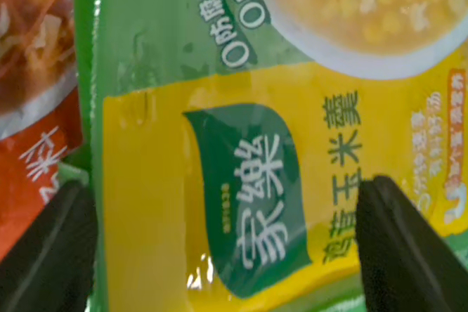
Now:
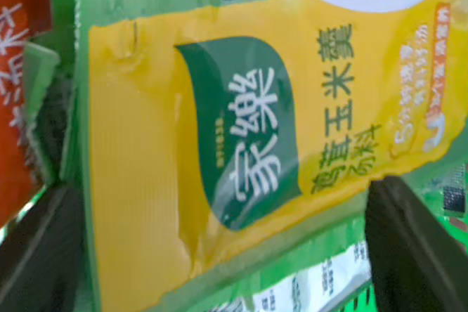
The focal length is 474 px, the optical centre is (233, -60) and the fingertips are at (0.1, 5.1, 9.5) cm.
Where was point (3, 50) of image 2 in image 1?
[46, 168]
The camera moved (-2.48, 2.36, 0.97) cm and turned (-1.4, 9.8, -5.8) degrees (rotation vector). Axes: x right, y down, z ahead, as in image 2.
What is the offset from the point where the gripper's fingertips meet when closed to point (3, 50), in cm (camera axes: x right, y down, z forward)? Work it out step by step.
Same point in image 1: (46, 168)
Lens distortion: small, but non-square pixels can throw off triangulation
Depth: about 10.0 cm
Right of the camera = (x - centre x) * depth / focal length = (3 - 233) * 10.0 / 474 = -4.9 cm
Down from the camera = (y - centre y) * depth / focal length = (50 - (-60)) * 10.0 / 474 = 2.3 cm
Offset = (right, down, depth) - fingertips = (-4.9, 2.3, 10.0) - (0.1, 5.1, 9.5) = (-5.0, -2.8, 0.5) cm
Between the fingers? no
